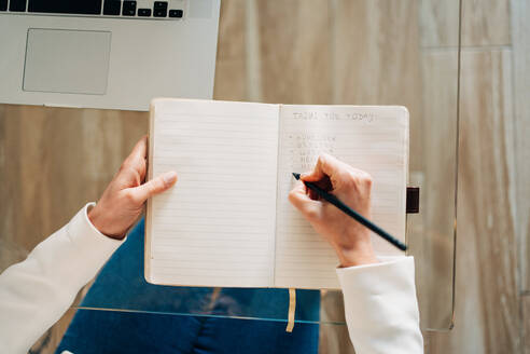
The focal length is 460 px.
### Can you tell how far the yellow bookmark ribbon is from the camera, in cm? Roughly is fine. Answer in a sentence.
The yellow bookmark ribbon sits about 55 centimeters away.

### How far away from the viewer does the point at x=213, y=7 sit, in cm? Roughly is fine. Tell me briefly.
65 centimeters or so.

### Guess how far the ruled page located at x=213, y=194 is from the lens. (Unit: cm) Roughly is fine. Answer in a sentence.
The depth is 52 centimeters.

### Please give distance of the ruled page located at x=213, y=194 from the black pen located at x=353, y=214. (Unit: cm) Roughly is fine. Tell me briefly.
Approximately 16 centimeters.

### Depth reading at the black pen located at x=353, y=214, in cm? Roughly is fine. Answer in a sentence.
That's 48 centimeters.

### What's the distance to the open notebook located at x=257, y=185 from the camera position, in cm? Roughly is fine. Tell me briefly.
Somewhere near 52 centimeters.

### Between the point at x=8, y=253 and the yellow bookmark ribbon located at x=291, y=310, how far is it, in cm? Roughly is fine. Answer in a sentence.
I'd say 40 centimeters.

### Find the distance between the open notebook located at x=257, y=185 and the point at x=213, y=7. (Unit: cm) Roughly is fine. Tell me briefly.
approx 29 centimeters

